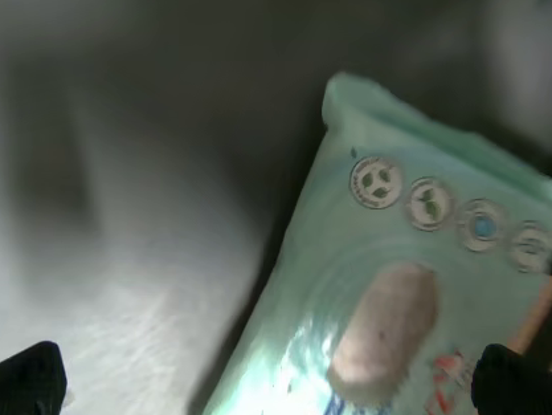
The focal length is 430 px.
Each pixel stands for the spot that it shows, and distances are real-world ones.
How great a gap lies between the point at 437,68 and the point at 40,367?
0.135 m

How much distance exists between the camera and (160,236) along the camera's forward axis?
0.131 meters

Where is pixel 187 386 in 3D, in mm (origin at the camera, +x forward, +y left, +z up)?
(141, 30, -60)

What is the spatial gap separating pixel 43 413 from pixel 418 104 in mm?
130

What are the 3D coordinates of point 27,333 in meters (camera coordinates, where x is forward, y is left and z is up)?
(0.129, 0.077, -0.039)

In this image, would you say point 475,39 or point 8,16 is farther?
point 475,39

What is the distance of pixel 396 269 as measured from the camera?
12.0 cm

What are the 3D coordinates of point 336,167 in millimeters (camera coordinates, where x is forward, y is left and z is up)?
(122, -17, 11)

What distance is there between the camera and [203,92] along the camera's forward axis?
12.6 cm

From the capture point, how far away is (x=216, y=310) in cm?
13.8

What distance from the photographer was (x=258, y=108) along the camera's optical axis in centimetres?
12.9

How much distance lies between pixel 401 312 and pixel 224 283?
0.179 feet

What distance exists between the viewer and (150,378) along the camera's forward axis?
139mm

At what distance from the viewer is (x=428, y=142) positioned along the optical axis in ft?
0.397

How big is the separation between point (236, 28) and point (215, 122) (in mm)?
27

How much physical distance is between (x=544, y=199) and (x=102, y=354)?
0.141 meters

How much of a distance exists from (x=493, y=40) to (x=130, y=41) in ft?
0.360

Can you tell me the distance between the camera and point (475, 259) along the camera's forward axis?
0.121 m

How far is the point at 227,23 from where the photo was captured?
123 millimetres
